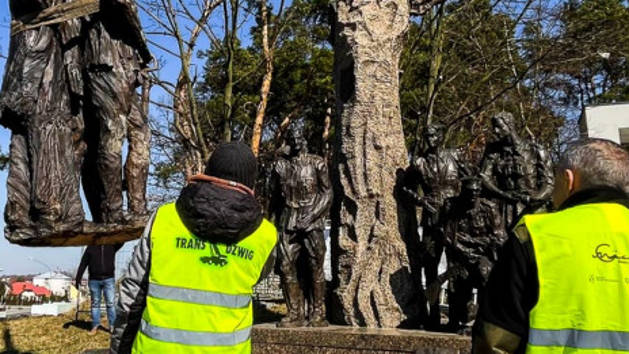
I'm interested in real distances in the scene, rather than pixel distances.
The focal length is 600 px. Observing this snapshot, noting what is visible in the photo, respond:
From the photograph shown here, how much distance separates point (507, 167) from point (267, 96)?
9.00 m

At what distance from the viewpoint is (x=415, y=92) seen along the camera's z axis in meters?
15.0

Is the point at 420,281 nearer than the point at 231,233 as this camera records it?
No

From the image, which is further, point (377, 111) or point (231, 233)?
point (377, 111)

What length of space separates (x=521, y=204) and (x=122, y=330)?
533 centimetres

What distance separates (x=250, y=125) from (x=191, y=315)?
43.7 feet

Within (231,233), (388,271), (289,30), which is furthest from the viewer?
(289,30)

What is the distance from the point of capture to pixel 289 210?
7.74 meters

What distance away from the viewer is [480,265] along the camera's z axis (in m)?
6.81

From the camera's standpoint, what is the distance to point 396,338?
6044 millimetres

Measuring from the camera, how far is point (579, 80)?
21413 mm

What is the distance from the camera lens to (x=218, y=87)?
1594 cm

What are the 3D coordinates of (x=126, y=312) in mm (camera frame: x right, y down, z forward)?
(-719, 512, 2272)

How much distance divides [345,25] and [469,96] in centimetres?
805

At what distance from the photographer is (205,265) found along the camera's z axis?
2.14m

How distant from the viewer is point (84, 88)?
4.58 meters

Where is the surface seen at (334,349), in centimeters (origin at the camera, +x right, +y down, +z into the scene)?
(18, 174, 620)

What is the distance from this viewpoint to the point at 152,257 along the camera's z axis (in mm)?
2161

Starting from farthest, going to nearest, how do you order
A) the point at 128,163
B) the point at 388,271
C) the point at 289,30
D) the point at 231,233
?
the point at 289,30 > the point at 388,271 > the point at 128,163 > the point at 231,233

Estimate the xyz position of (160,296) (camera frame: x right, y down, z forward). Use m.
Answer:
(-0.55, 0.42, 2.11)

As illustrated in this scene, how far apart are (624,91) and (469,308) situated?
21.2 meters

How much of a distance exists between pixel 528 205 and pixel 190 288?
5254 millimetres
